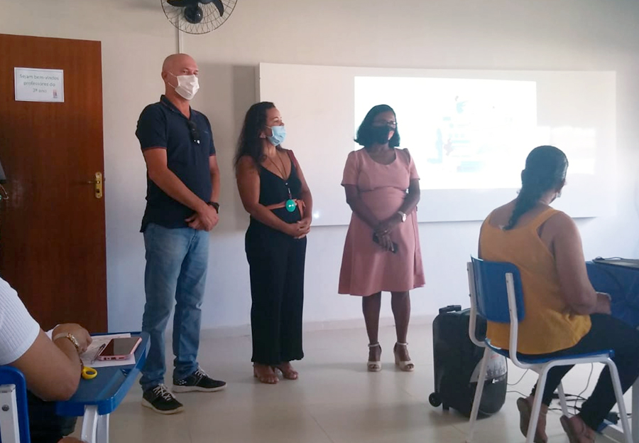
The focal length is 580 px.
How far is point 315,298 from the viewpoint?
420 centimetres

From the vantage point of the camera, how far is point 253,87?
400 centimetres

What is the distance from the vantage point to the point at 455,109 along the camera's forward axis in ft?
14.4

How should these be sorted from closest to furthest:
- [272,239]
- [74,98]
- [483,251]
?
[483,251] < [272,239] < [74,98]

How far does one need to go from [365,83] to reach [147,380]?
2563 mm

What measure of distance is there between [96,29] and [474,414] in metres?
3.18

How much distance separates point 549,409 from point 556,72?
9.72ft

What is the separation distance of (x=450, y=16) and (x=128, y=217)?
278 centimetres

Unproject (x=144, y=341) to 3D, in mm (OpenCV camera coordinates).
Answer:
(-471, 323, 1553)

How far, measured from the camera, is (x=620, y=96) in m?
4.77

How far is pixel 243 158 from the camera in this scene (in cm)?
298

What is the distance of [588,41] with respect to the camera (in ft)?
15.4

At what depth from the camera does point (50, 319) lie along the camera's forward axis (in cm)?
351

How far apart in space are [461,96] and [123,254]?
272cm

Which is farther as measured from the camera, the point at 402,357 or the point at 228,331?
the point at 228,331

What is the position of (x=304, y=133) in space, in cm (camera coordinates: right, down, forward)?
(-11, -62, 407)

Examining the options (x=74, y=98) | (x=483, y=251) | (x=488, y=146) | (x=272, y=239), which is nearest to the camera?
(x=483, y=251)

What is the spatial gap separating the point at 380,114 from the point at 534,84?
77.6 inches

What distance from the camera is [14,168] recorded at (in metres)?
3.43

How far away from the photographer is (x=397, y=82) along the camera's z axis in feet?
14.0

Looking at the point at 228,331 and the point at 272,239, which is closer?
the point at 272,239

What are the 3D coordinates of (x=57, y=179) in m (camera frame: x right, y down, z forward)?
(-1.59, -0.25, 3.49)
